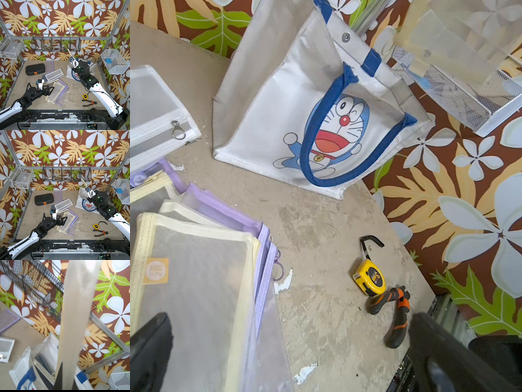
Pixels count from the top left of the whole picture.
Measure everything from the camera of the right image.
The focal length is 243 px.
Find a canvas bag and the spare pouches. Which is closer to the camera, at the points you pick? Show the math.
Canvas bag: at (276, 127), depth ≈ 36.8 cm
Spare pouches: at (190, 277), depth ≈ 22.2 cm
Depths: 22.2 < 36.8
Closer: spare pouches
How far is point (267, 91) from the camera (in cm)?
32.5
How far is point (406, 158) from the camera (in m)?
0.699
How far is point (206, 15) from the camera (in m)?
0.524
